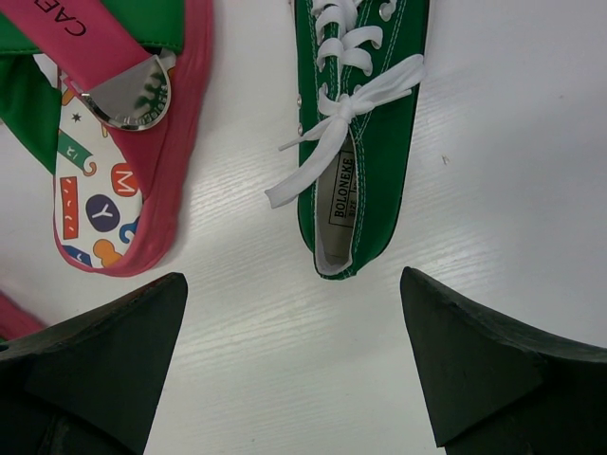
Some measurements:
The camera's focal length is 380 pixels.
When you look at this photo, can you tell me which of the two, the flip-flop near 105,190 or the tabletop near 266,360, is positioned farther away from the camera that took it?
The tabletop
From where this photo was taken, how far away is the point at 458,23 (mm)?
245 millimetres
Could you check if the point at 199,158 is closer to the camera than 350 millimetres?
Yes
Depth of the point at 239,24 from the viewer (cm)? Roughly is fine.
26 centimetres
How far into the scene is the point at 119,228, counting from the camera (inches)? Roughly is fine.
10 inches
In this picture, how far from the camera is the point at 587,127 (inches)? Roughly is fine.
10 inches
